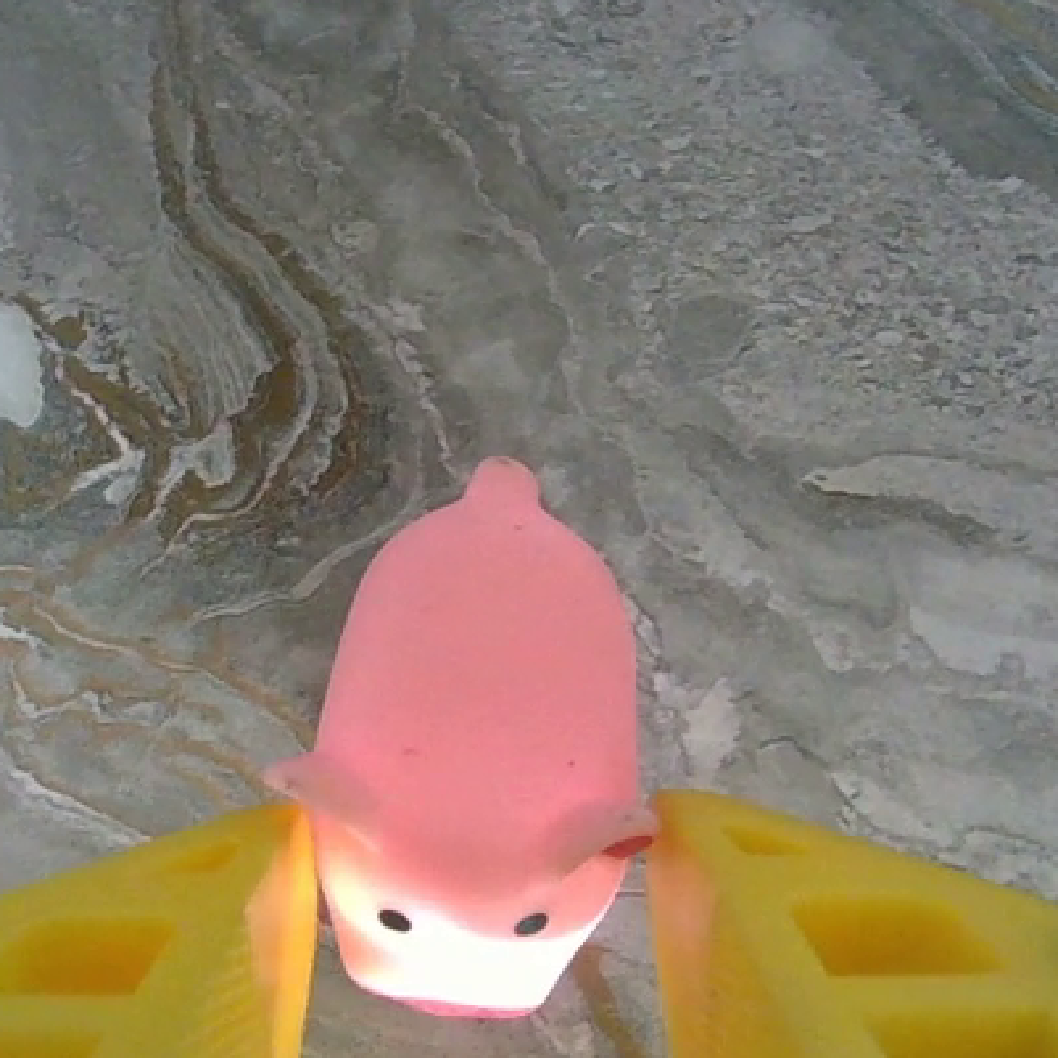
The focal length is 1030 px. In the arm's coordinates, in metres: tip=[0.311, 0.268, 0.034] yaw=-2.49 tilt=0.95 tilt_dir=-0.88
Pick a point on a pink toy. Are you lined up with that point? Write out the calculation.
Pink toy: at (463, 784)
Going straight down, the gripper lands at: (482, 847)
Gap right in the picture ~ -0.001 m
Gap up in the picture ~ 0.003 m
Picture right, in the arm's axes = (cos(yaw), sin(yaw)) = (cos(-2.49), sin(-2.49)) = (-0.795, -0.606)
Picture up, in the arm's axes = (-sin(yaw), cos(yaw)) = (0.606, -0.795)
Move = gap right * picture right + gap up * picture up = -0.001 * (-0.795, -0.606) + 0.003 * (0.606, -0.795) = (0.003, -0.002) m
Target = tip + move = (0.311, 0.268) + (0.003, -0.002) = (0.314, 0.266) m
Length of the move = sqrt(0.003**2 + (-0.002)**2) = 0.004 m
Lined up (within 0.02 m)? 0.004 < 0.02, so yes
